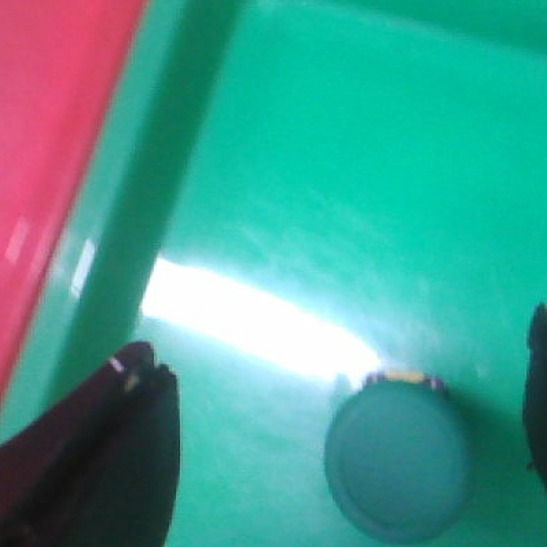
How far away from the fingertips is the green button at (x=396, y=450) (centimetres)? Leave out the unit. 6.1
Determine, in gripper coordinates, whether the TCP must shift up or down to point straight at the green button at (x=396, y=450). down
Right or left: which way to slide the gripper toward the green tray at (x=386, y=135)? right
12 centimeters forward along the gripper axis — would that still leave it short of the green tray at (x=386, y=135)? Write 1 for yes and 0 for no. 1
